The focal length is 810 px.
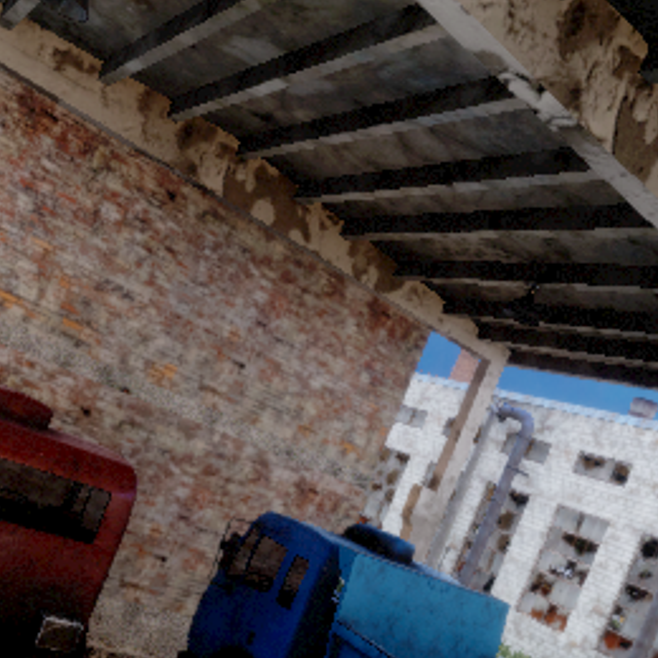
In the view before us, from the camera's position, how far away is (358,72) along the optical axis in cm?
925

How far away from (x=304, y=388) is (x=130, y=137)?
4.98 metres

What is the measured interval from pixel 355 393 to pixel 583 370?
408cm

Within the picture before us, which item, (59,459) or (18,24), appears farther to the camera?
(18,24)

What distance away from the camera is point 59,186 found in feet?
39.6

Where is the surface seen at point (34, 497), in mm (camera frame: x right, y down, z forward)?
(-4447, 2588, 12018)

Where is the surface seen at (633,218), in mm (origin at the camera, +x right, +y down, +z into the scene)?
(3227, -1068, 8956)

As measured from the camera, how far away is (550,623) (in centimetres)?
3560

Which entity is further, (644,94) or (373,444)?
(373,444)

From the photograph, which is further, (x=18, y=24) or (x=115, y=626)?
(x=115, y=626)

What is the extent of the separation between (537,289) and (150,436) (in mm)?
6447

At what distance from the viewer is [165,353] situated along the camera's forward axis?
42.7ft

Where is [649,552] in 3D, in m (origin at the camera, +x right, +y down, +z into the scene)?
(20.30, 14.24, 49.13)

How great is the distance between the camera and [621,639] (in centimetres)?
3315

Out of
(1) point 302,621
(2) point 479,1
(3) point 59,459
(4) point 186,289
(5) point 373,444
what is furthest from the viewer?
(5) point 373,444

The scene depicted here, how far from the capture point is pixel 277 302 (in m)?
14.0

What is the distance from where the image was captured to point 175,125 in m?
12.1

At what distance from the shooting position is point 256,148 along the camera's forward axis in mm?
12105

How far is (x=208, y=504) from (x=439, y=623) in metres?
5.35

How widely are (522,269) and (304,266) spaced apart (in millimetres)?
3963

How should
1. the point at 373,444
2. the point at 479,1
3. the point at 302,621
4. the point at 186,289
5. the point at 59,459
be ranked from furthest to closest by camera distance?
the point at 373,444
the point at 186,289
the point at 302,621
the point at 59,459
the point at 479,1

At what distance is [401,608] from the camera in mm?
9168

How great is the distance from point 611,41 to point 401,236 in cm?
603
